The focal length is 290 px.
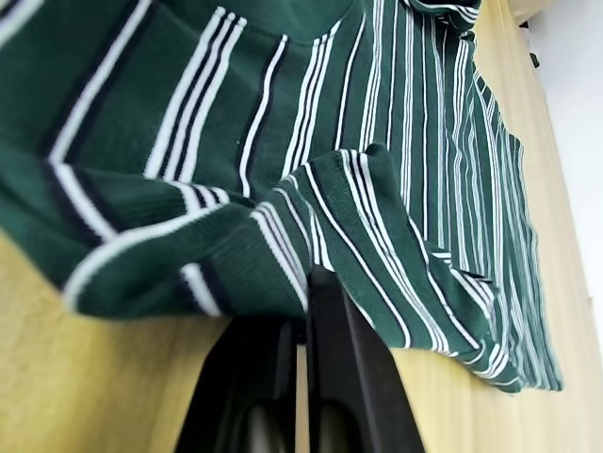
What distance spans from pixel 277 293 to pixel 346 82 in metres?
0.130

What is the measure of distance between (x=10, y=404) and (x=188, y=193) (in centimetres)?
6.3

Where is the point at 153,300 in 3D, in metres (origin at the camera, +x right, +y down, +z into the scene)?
(-0.039, 0.015, 0.075)

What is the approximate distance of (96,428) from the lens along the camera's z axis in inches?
2.73

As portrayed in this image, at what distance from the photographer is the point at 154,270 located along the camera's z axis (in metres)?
0.076

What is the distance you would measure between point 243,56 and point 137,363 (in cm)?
10.7

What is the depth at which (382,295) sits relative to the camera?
136mm

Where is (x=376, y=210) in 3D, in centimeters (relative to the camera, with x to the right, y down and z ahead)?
(3.7, -1.6, 13.9)

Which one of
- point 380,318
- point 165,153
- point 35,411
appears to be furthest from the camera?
point 380,318

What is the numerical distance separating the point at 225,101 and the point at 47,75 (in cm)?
5.0

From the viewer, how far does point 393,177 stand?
156mm

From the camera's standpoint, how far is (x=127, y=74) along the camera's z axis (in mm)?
85

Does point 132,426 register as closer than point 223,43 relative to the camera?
Yes

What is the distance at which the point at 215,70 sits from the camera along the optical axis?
99 millimetres

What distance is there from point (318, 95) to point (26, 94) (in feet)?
0.351

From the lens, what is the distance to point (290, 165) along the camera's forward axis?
117mm

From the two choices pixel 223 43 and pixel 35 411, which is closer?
pixel 35 411

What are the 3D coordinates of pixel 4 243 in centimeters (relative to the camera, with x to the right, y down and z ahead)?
(-7.1, 0.0, 6.7)

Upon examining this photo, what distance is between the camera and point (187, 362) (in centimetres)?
8.0

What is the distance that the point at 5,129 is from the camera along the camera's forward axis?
6.6 centimetres

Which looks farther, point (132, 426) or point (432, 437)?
point (432, 437)

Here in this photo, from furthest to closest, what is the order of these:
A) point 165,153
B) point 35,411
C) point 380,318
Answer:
point 380,318, point 165,153, point 35,411
